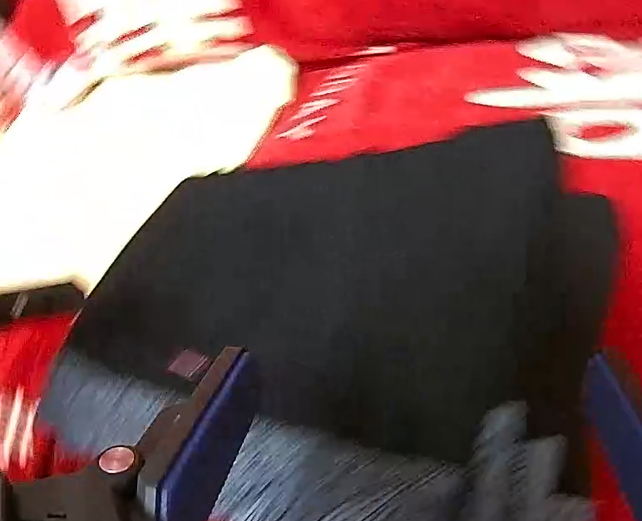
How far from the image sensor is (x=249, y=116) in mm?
501

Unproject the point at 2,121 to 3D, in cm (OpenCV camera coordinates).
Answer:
(-54.0, -20.9, 70.9)

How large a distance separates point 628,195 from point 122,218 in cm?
41.3

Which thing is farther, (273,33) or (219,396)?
(273,33)

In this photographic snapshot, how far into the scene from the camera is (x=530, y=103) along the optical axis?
34.8 centimetres

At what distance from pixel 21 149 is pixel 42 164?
4.63 inches

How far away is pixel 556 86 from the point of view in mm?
352

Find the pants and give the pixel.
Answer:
(367, 269)

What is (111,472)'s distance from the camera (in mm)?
76

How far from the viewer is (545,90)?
354mm

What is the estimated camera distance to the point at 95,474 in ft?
0.25

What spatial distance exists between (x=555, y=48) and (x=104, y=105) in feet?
1.87

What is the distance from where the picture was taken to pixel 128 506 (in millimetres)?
72

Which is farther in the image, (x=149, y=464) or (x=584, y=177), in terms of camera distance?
(x=584, y=177)

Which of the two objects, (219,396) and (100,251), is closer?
(219,396)

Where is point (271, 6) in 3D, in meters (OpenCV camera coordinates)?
(-0.066, -0.284, 0.530)

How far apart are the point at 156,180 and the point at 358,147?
21.0 cm

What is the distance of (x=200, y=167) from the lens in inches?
18.29
